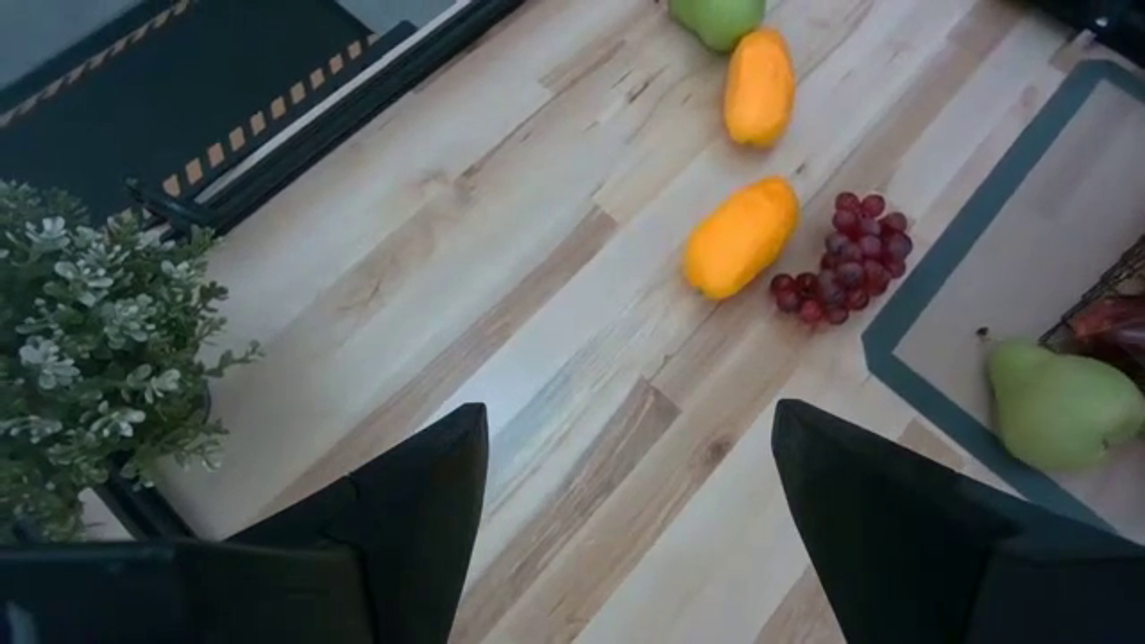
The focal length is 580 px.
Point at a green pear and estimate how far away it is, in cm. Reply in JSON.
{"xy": [1070, 403], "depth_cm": 36.6}
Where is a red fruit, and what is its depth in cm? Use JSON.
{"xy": [872, 208], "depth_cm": 44.5}
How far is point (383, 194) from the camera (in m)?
0.474
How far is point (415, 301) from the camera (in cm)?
44.5
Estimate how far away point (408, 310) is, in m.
0.443
